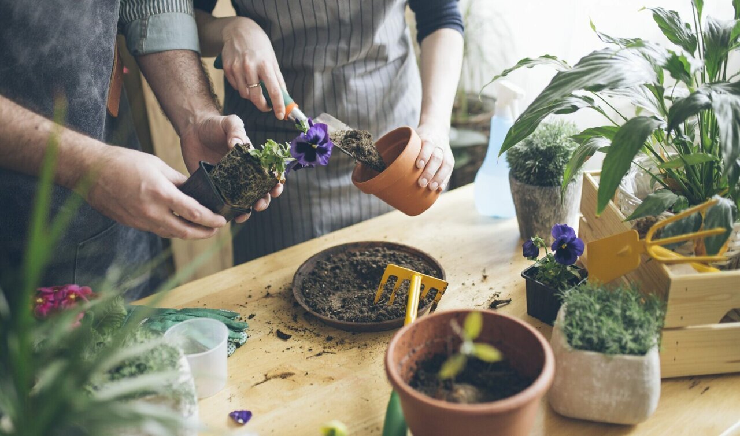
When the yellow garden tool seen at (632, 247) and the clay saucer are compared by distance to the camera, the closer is the yellow garden tool.
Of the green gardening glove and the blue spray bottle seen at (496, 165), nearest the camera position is the green gardening glove.
